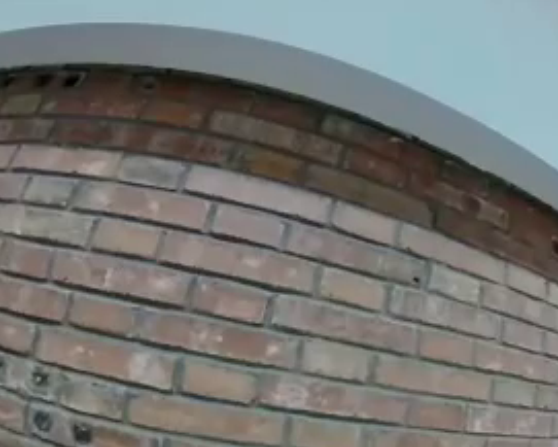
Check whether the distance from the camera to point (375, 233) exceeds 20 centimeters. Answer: Yes.
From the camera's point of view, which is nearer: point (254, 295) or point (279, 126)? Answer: Pretty sure it's point (254, 295).
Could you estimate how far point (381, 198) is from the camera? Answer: Estimated at 53.6 centimeters.
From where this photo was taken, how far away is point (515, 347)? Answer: Its depth is about 43.1 centimeters.
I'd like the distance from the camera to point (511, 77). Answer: Roughly 50.3 centimeters.
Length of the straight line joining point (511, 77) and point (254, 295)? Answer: Roughly 60.8 centimeters in a straight line.
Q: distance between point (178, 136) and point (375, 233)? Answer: Around 36.9 centimeters.
